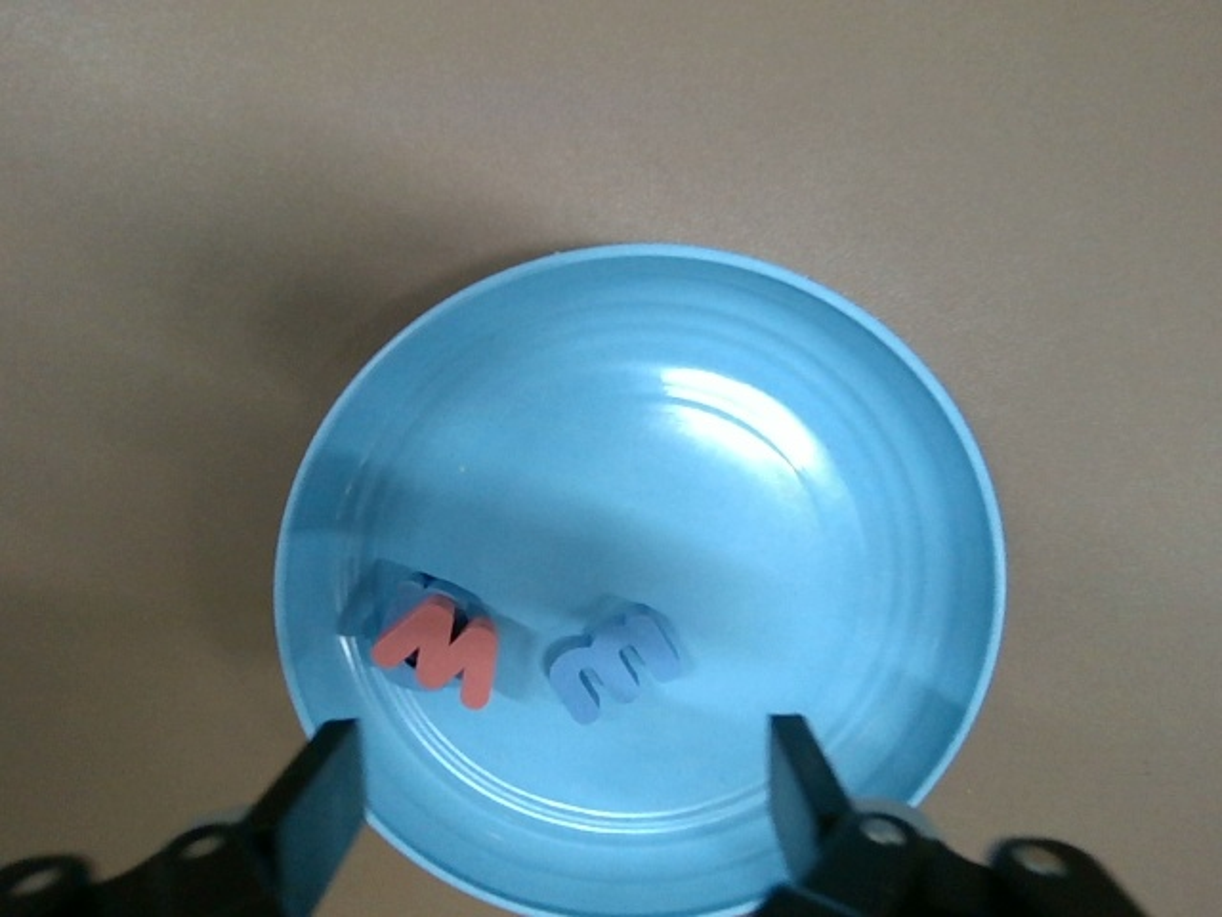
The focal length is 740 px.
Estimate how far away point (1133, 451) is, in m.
0.217
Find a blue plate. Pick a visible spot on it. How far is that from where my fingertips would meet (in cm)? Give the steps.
Where the fingertips would meet: pixel (566, 730), depth ≈ 16.4 cm
Blue plate: pixel (871, 438), depth ≈ 20.4 cm
Ahead = object depth − fingertip depth = 20.4 − 16.4 = 4.0 cm
Right of the fingertips ≈ 8.2 cm
Down from the fingertips ≈ -6.6 cm
Total distance = √(ahead² + right² + down²) = √(4.0² + 8.2² + (-6.6)²) = 11.3 cm
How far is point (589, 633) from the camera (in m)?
0.220
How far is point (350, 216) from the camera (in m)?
0.197
